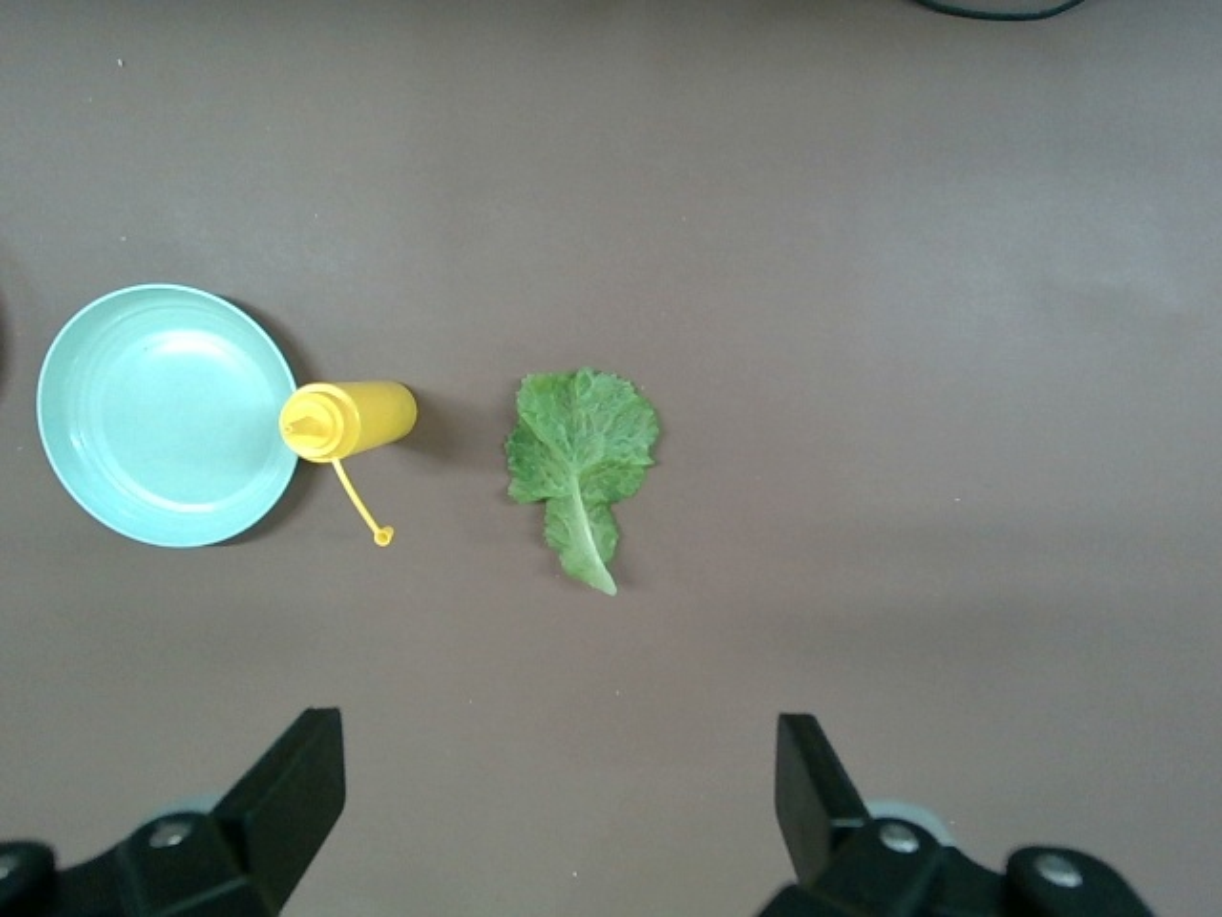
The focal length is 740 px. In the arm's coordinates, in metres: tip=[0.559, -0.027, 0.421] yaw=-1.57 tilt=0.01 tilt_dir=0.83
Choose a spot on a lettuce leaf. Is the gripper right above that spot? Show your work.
Lettuce leaf: at (581, 459)
Spot straight below the gripper: (600, 481)
Gap right in the picture ≈ -0.014 m
Gap up in the picture ≈ 0.017 m
Picture right, in the arm's axes = (cos(yaw), sin(yaw)) = (cos(-1.57), sin(-1.57)) = (0.001, -1.000)
Picture up, in the arm's axes = (-sin(yaw), cos(yaw)) = (1.000, 0.001)
Move = gap right × picture right + gap up × picture up = -0.014 × (0.001, -1.000) + 0.017 × (1.000, 0.001) = (0.017, 0.014) m
Target = tip + move = (0.559, -0.027) + (0.017, 0.014) = (0.576, -0.013) m
Distance to move = √(0.017² + 0.014²) = 0.022 m
Lined up (within 0.02 m)? 0.022 ≥ 0.02, so no
